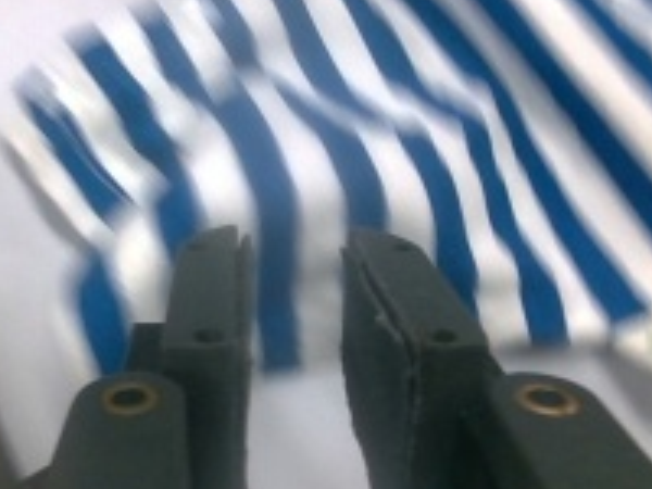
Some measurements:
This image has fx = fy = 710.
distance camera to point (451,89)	7.2 in
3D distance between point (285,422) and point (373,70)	3.6 in
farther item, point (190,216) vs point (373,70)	point (373,70)
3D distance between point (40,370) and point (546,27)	5.7 in
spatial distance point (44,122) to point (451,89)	4.0 in
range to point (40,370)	5.8 in
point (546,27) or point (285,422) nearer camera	point (285,422)
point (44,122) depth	6.6 in
